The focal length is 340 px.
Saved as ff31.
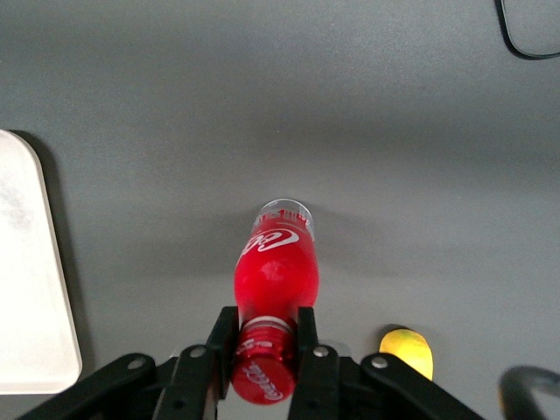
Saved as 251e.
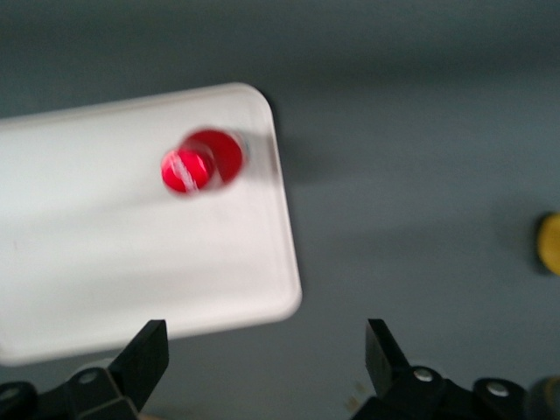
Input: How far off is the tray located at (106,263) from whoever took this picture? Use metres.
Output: ~0.382m
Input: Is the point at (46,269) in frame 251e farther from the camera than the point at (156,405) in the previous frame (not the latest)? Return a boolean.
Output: true
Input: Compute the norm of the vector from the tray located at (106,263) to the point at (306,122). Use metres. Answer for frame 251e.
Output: ~0.276m
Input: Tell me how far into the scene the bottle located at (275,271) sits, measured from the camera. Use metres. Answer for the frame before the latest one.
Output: ~0.169m
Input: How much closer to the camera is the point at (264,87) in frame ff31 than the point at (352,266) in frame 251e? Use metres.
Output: 0.129m
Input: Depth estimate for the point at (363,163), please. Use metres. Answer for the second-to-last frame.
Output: ~0.287m
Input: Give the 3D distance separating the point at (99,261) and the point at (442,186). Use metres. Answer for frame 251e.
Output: ~0.401m
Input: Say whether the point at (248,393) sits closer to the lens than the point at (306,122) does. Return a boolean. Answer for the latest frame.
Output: false
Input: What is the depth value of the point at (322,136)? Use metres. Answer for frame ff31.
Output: ~0.282m
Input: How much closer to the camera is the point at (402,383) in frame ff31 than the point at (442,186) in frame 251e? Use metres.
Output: 0.295m
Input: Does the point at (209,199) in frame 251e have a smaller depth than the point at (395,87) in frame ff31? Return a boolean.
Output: false
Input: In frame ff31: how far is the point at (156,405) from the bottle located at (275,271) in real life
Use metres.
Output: ~0.096m
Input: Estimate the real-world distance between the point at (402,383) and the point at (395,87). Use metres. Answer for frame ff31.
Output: ~0.240m
